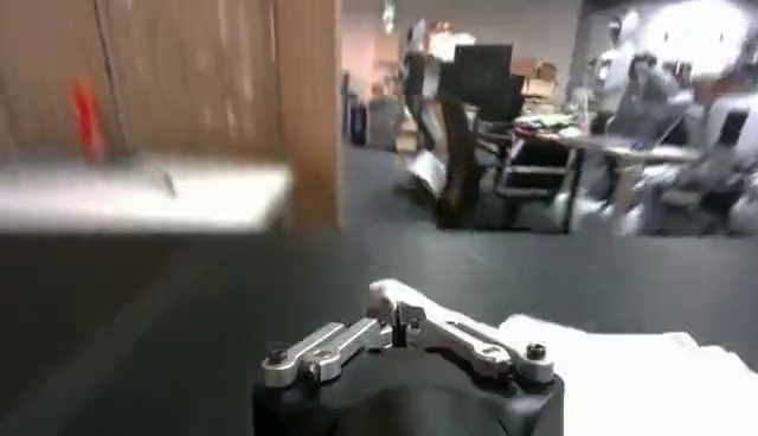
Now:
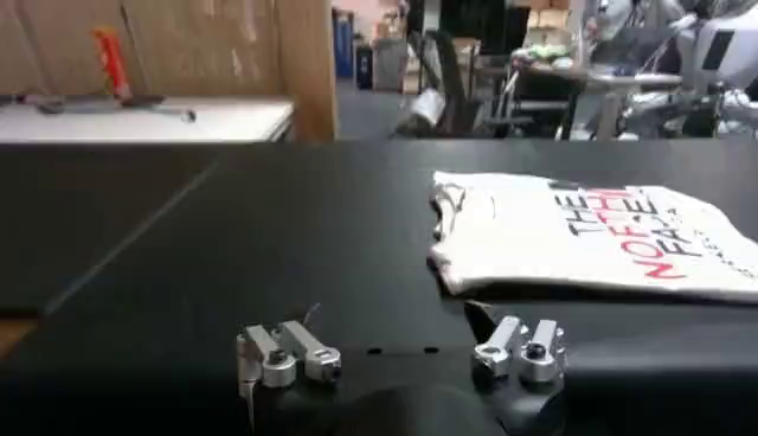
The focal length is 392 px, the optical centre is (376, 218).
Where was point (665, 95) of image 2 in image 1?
[674, 169]
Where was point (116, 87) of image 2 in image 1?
[90, 146]
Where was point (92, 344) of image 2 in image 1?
out of view
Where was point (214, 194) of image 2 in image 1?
[180, 330]
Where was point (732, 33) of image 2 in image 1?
[746, 115]
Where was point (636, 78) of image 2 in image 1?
[655, 153]
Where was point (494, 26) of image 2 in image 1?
[496, 93]
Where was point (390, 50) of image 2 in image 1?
[385, 110]
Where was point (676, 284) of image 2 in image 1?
out of view
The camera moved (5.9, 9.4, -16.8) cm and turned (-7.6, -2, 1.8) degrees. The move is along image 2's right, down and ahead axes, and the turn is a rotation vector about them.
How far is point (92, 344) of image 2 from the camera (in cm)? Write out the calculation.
Match in image 1: out of view, so can't triangulate
Depth by eye ≈ 28.6 cm
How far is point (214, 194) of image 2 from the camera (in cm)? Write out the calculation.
Match in image 1: (180, 330)
Lens distortion: small
With the camera's turn undone = (180, 330) rotated by (7.6, 2, -1.8) degrees = (205, 280)
Parallax in y = 280 - 194 = 86 px
Pixels from centre = 280 - 218 = 62 px
Depth = (focal length × move down - pixels from centre × move ahead) / parallax = (392 × 9.4 - 62 × (-16.8)) / 86 = (3684.8 - (-1041.6)) / 86 = 4726.4 / 86 = 55.0 cm
